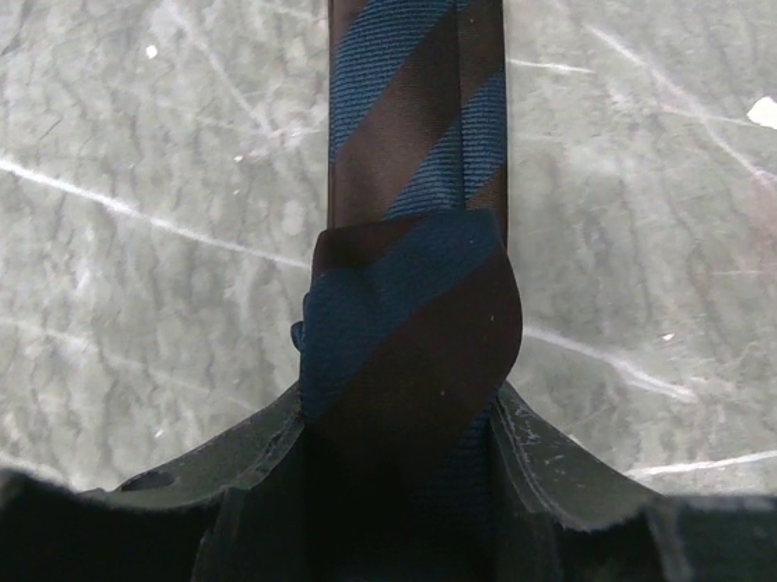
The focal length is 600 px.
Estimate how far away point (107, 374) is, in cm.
16.3
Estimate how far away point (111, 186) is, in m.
0.17
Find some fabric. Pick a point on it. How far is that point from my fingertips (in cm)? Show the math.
Where the fingertips would meet: at (413, 375), depth ≈ 14.9 cm
Fabric: at (407, 332), depth ≈ 11.6 cm
Ahead = object depth - fingertip depth = 11.6 - 14.9 = -3.3 cm
Right of the fingertips ≈ 0.0 cm
Down from the fingertips ≈ -1.2 cm
Straight-line distance = sqrt(ahead^2 + right^2 + down^2) = sqrt((-3.3)^2 + 0.0^2 + (-1.2)^2) = 3.5 cm
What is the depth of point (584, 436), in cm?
15.0
